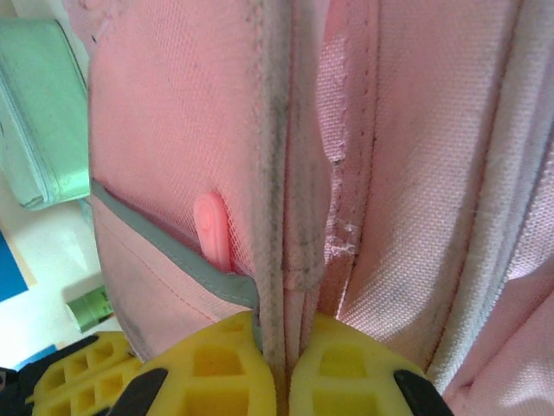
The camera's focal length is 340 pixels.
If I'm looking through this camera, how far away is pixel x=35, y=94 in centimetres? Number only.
39.3
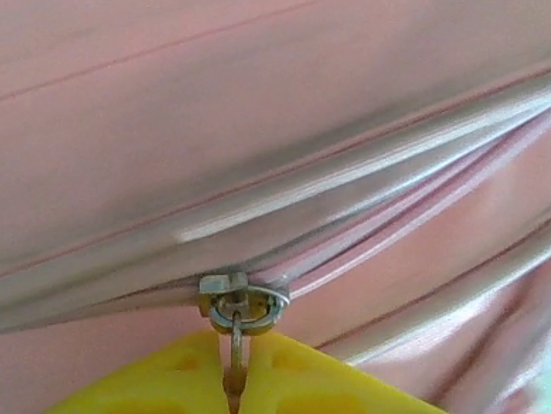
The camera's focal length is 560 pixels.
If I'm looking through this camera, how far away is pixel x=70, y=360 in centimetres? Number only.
18.4
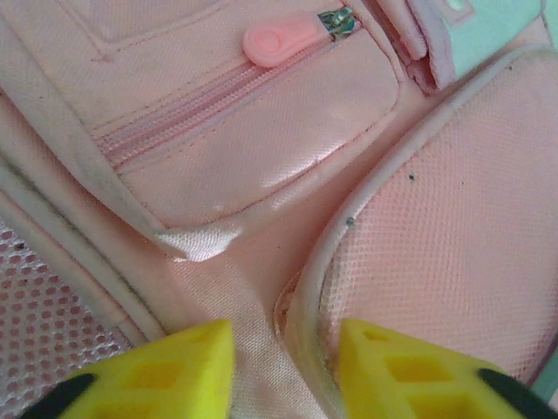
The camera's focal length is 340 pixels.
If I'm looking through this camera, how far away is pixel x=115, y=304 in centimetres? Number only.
8.6
